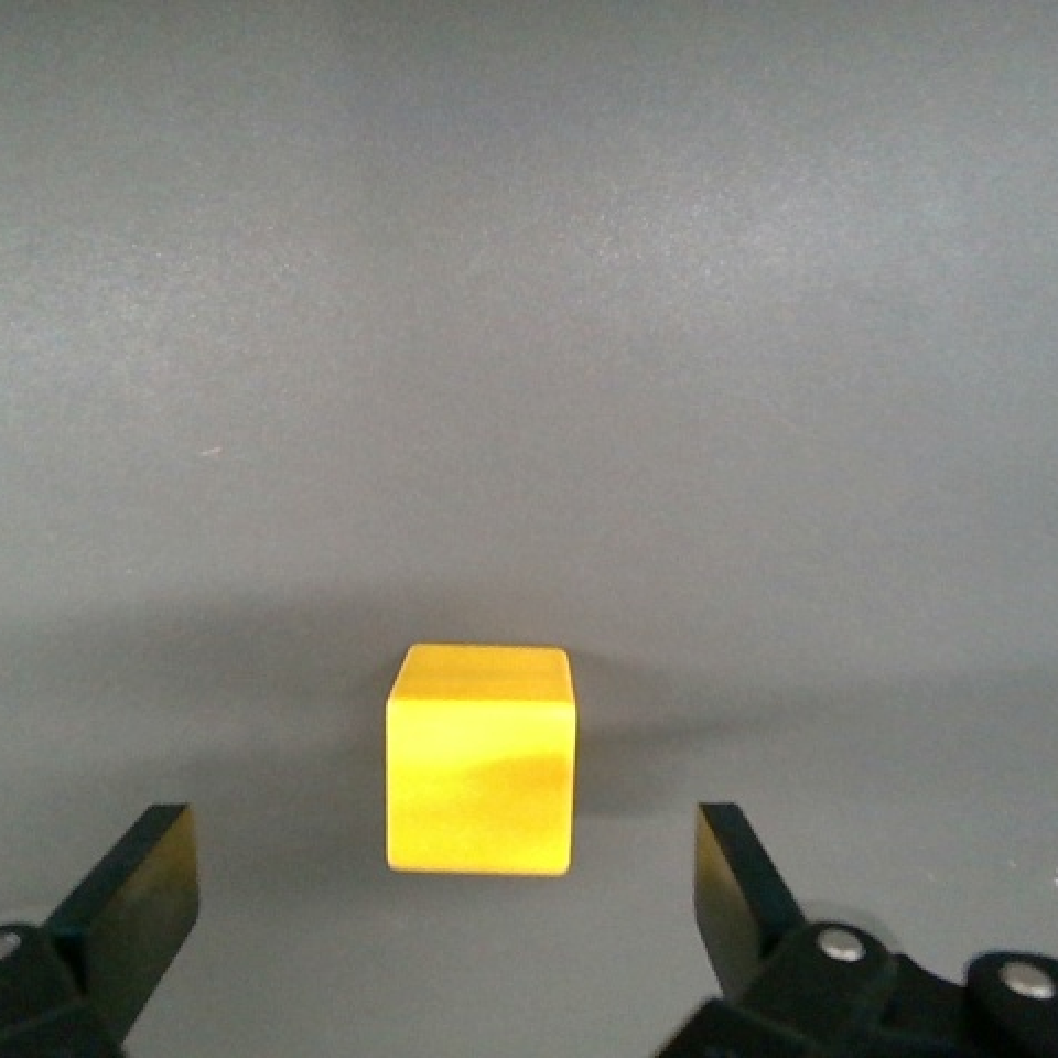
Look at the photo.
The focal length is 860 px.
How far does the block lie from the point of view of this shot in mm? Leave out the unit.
223
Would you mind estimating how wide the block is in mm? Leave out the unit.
50
